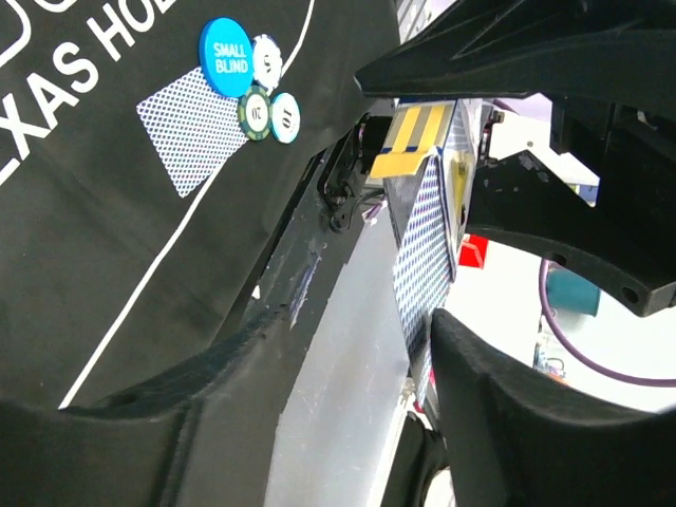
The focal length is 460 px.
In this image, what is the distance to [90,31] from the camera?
231mm

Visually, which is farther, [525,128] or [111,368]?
[525,128]

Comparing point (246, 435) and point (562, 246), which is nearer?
point (246, 435)

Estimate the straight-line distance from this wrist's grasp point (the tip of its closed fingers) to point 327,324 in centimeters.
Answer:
36.7

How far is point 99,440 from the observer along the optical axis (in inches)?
1.84

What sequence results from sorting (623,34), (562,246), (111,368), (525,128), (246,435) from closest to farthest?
1. (246,435)
2. (623,34)
3. (562,246)
4. (111,368)
5. (525,128)

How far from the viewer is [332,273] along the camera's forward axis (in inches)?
19.84

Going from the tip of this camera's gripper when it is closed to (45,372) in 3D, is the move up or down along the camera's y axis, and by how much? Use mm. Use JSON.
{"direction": "down", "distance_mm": 40}

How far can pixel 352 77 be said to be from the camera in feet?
1.57

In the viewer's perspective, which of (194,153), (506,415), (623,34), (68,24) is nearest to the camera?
(506,415)

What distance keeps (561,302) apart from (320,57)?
2.48 meters

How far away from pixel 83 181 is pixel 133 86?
60mm

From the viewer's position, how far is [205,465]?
0.07m

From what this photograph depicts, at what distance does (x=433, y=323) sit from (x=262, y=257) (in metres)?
0.28

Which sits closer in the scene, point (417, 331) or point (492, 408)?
point (492, 408)

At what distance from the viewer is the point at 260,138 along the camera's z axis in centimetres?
35.7

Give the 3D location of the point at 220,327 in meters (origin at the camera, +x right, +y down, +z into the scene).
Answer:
(-0.088, 0.056, 0.351)

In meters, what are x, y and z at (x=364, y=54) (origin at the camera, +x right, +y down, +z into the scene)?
(0.030, -0.218, 0.500)

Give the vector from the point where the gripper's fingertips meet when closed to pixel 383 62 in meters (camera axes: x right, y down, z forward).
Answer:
(0.011, -0.091, 0.022)

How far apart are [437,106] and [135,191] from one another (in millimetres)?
186

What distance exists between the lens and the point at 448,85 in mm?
155

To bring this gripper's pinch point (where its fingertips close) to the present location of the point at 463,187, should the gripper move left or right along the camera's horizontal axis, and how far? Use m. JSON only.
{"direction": "right", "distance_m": 0.045}

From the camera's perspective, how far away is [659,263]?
6.62 inches

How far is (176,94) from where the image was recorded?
284 millimetres

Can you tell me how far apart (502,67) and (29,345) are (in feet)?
0.79

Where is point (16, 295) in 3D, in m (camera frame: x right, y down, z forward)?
(-0.148, 0.019, 0.217)

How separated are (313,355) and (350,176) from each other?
19.6cm
